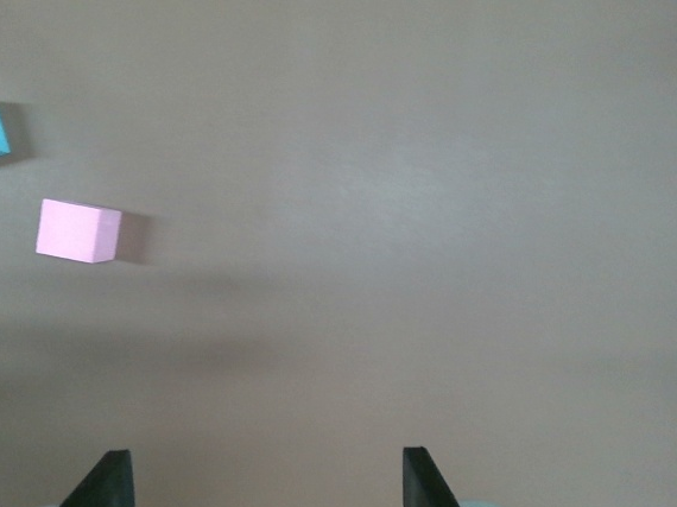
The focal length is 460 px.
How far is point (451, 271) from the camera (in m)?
0.542
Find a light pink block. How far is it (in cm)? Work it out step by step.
Location: (78, 232)
Edge pixels: (74, 259), (82, 204)
Apparent size = sqrt((82 - 74)^2 + (259 - 204)^2) = 56 px
True size ≈ 5.9 cm
Depth = focal length * true size / apparent size = 460 * 5.9 / 56 = 48.5 cm
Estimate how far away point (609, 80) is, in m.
0.512
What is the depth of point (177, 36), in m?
0.516
